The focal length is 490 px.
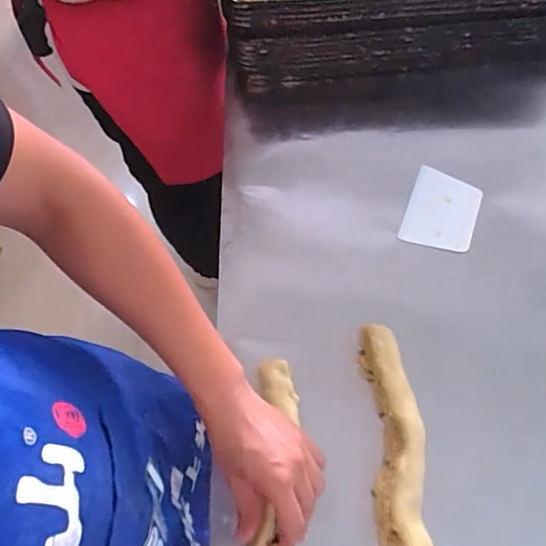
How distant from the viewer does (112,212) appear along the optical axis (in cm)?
41.1

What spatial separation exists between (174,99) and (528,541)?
77.3 centimetres

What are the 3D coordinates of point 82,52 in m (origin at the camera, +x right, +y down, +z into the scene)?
(-0.291, -0.338, 0.729)

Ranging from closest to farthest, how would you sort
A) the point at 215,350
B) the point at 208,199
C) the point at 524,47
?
the point at 215,350 < the point at 524,47 < the point at 208,199

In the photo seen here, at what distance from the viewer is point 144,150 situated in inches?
35.02

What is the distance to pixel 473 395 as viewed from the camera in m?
0.621

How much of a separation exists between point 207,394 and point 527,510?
0.367 m

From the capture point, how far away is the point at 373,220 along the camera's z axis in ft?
2.339

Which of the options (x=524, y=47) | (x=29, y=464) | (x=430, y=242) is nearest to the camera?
(x=29, y=464)

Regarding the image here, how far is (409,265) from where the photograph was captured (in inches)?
28.45

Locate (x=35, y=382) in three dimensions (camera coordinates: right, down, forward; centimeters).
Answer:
(-17.9, 8.1, 38.6)

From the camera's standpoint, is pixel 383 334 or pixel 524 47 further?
pixel 524 47

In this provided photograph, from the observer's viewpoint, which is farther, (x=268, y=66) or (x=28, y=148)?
(x=268, y=66)

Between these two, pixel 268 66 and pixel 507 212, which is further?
pixel 268 66

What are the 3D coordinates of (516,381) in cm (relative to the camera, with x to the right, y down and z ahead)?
(30.0, 13.1, 61.5)

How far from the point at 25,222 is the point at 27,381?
0.127 meters

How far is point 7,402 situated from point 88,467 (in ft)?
0.299

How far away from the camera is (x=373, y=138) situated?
2.648ft

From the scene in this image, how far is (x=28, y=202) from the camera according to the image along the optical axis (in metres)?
0.392

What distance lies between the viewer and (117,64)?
0.740 m

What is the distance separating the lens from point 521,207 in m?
0.690

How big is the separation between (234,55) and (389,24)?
9.79 inches

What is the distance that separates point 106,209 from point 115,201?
0.42 inches
